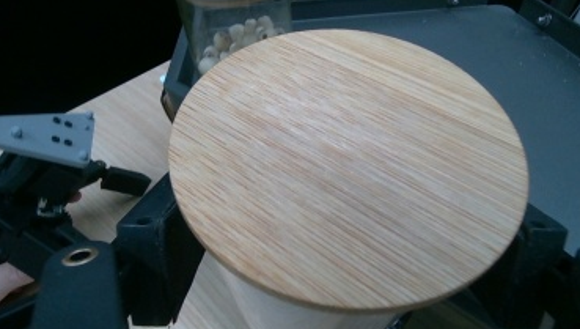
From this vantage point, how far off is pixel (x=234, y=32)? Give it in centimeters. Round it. 18 centimeters
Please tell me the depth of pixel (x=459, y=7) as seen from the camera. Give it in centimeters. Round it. 32 centimeters
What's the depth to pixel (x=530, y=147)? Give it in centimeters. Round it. 19 centimeters
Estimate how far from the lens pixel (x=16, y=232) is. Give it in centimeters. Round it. 21 centimeters
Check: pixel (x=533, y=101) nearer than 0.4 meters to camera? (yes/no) yes
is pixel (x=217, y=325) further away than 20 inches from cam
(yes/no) no
